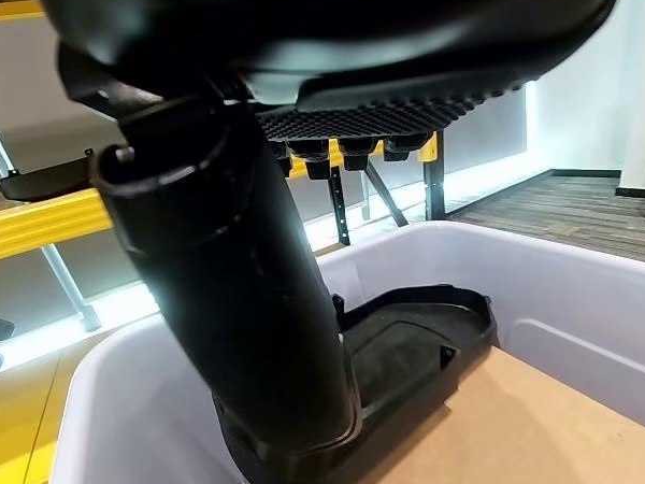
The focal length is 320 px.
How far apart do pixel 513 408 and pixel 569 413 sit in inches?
1.31

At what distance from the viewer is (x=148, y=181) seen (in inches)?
1.87

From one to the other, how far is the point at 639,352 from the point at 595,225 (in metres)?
1.20

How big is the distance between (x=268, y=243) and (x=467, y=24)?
42 mm

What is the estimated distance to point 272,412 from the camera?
0.231 ft

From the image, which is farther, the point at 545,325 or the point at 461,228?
the point at 461,228

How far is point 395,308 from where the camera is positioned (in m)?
0.34

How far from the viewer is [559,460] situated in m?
0.18

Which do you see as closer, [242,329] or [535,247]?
[242,329]

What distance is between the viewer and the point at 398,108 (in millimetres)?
63

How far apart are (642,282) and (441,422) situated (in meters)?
0.17

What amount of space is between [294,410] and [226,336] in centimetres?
2.8

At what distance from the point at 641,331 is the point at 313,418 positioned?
26.8 centimetres

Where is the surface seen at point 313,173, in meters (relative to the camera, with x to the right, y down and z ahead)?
(-0.004, -0.033, 0.159)

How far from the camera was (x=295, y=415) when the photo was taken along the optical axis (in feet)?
0.24

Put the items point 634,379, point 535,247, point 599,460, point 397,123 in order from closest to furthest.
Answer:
point 397,123 → point 599,460 → point 634,379 → point 535,247

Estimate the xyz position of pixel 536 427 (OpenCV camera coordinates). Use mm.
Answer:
(137, 119, 203)

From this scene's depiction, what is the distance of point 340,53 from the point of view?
0.05m

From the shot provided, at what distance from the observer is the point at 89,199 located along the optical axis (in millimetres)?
442

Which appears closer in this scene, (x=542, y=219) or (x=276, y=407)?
(x=276, y=407)

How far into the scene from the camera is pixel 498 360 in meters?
0.26

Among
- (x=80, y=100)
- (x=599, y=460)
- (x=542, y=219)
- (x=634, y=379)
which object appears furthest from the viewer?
(x=542, y=219)

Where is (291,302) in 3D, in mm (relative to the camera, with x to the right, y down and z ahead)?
(-6, 12, 61)
